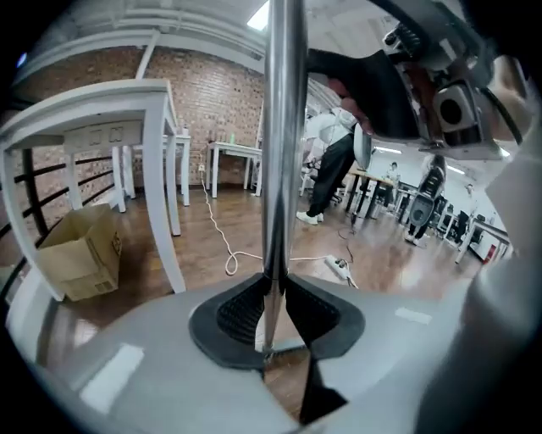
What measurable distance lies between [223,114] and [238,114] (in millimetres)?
258

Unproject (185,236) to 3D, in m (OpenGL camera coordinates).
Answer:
(-0.629, -0.152, -0.803)

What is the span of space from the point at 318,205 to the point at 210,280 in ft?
4.087

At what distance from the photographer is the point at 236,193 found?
2.006 m

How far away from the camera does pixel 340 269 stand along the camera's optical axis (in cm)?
72.1

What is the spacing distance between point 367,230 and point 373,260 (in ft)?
2.540

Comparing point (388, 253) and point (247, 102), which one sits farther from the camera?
point (247, 102)

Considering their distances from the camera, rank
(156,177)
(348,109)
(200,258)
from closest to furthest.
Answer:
(348,109) → (156,177) → (200,258)

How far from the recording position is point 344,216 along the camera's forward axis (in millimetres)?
1874

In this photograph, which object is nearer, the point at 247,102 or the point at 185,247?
the point at 185,247

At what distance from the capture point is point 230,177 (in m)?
2.221

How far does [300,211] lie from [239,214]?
2.783 ft

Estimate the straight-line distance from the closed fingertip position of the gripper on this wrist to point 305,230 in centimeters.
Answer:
114.9

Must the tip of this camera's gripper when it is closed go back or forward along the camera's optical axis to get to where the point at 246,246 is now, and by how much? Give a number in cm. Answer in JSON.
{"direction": "forward", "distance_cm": 74.2}

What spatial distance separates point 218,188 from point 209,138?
84.0 centimetres

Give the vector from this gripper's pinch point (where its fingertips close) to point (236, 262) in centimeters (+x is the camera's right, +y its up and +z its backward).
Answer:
(-21.7, -22.0, -58.4)

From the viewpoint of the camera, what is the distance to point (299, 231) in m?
1.181

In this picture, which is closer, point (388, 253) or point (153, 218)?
point (153, 218)

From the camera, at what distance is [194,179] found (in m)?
1.836

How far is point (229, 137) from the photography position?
74.97 inches

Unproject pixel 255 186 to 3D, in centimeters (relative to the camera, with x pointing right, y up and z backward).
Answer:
(-35.9, 56.3, -253.0)

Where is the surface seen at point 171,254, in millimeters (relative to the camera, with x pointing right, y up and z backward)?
(-355, -140, -368)

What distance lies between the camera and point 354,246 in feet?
3.490

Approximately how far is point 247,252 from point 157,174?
25.64 inches

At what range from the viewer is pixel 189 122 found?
4.712 feet

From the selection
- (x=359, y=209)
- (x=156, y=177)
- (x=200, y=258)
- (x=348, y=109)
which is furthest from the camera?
(x=359, y=209)

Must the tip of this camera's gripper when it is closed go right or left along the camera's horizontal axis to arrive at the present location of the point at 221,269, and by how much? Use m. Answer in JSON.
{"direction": "left", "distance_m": 0.284}
